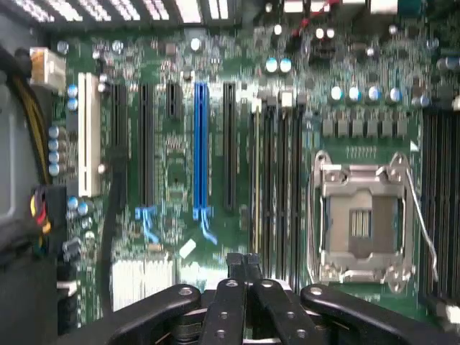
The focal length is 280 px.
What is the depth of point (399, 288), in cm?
20.7
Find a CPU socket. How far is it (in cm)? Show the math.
Location: (359, 216)
Edges: (361, 164), (364, 281)
Apparent size = sqrt((364 - 361)**2 + (281 - 164)**2) = 117 px
Physical size ~ 8.5 cm
Depth = focal length * physical size / apparent size = 280 * 8.5 / 117 = 20.3 cm
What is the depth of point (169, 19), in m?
0.196
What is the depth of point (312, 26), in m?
0.203
